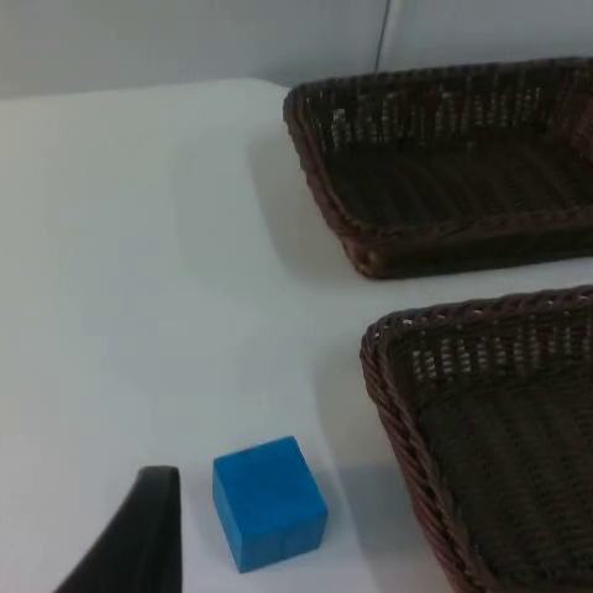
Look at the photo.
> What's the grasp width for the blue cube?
Approx. 59 millimetres
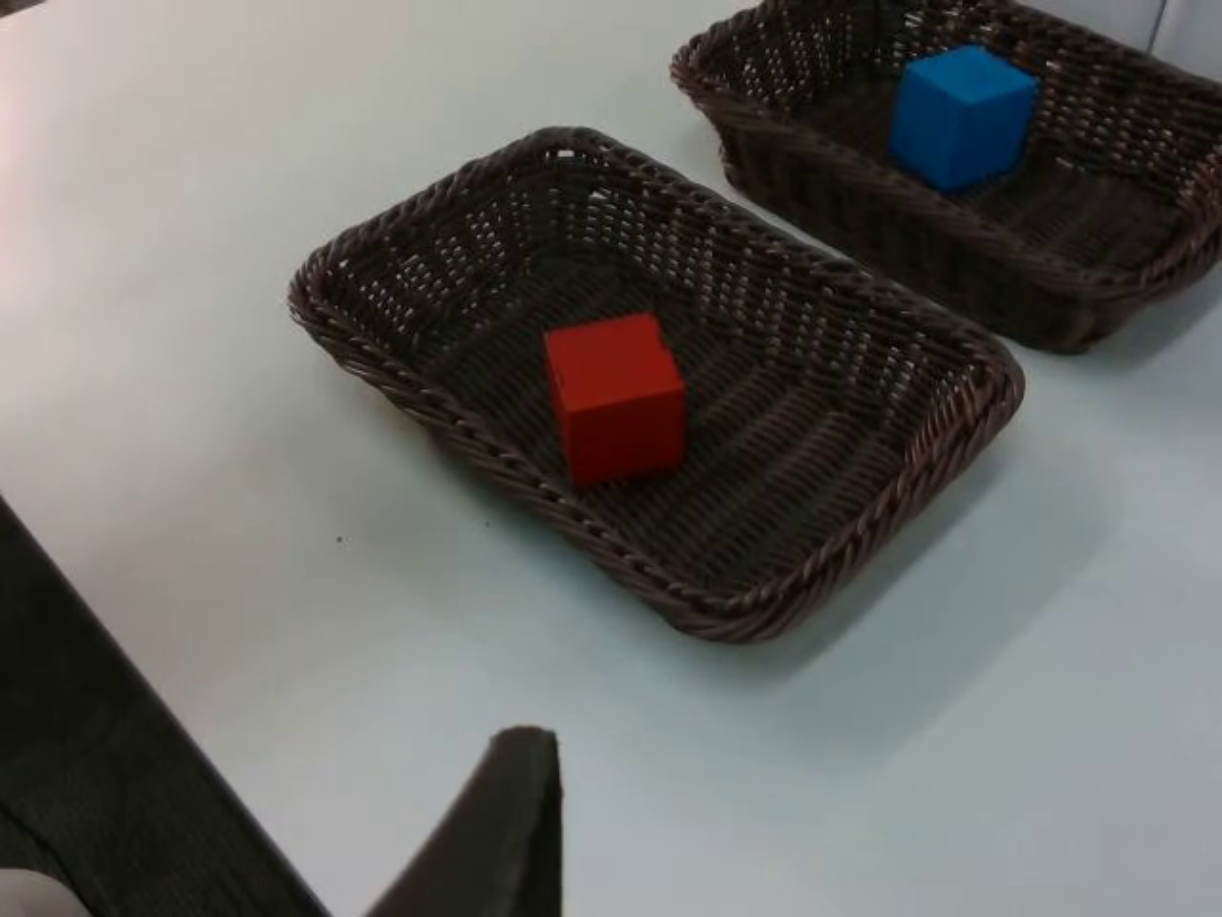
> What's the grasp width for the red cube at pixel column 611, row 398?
Approx. 53 millimetres
